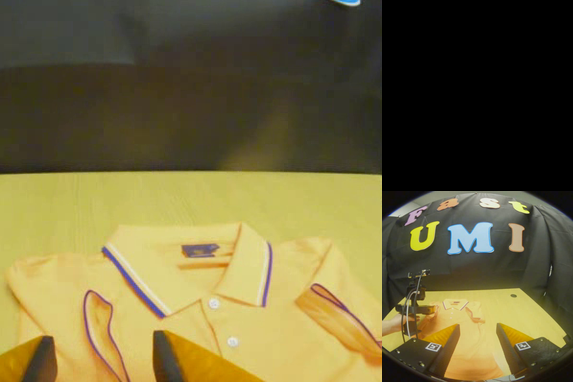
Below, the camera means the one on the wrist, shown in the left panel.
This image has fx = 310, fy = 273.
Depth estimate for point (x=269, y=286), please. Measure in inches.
11.4
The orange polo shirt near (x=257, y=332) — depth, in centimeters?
23.8
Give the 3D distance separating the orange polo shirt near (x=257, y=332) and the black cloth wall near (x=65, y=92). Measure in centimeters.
39.1
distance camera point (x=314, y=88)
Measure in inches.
19.2
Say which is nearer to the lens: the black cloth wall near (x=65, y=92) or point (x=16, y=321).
point (x=16, y=321)
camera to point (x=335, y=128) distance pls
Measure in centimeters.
55.4
